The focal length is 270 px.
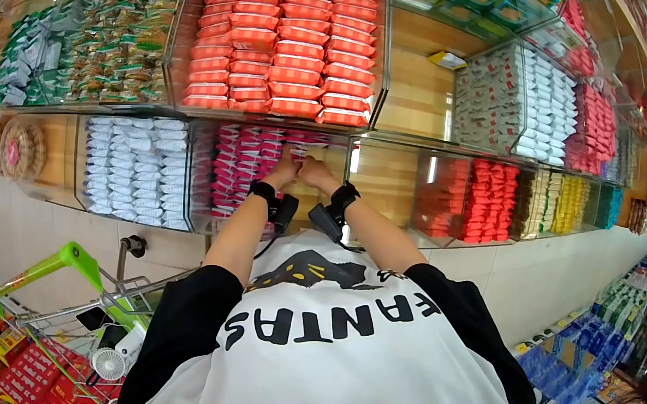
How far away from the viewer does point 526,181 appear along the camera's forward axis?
0.765m

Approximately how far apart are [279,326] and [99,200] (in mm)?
545

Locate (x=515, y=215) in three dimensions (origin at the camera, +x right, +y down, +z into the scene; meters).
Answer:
(0.607, 0.063, 0.705)

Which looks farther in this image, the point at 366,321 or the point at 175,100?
the point at 175,100

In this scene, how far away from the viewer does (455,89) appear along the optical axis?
0.593 metres

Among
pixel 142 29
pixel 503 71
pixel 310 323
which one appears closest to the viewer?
pixel 310 323

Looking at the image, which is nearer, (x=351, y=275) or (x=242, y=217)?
(x=351, y=275)

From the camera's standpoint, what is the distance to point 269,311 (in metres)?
0.223

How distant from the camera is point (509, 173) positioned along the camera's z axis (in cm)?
65.8

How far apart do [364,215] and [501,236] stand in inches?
21.60

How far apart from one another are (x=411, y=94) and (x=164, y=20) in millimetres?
539

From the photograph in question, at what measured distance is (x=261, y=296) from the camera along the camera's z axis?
24.9 cm

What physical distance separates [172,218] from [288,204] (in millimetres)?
255

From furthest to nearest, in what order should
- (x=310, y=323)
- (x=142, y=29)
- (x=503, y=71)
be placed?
(x=503, y=71) > (x=142, y=29) > (x=310, y=323)

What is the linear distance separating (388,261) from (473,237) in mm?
437

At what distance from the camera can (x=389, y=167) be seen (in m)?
0.832

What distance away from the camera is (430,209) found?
71.7cm

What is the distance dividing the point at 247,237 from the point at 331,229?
14.3 centimetres

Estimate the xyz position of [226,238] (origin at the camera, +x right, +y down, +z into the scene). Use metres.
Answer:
(-0.128, 0.050, 0.345)

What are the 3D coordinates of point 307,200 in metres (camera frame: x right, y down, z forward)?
(-0.044, -0.003, 0.760)

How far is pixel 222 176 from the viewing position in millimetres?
631

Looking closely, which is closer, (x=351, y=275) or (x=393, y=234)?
(x=351, y=275)

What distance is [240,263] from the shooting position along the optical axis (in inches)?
13.55
